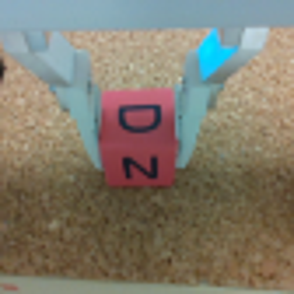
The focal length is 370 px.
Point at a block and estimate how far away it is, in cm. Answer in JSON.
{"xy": [138, 141], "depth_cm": 16.4}
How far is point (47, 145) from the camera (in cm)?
20.5
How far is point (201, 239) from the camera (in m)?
0.17
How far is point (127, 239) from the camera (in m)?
0.17
